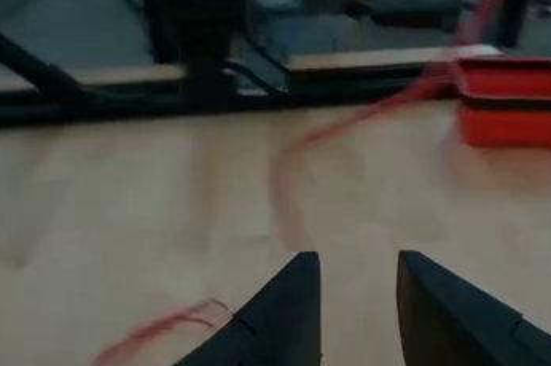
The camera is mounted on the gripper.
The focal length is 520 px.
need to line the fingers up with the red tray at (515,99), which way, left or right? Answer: Right.
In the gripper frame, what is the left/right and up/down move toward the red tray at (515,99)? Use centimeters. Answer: Right 16.9 cm; down 3.3 cm.
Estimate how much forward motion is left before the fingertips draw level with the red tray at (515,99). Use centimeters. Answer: ~35.0 cm.
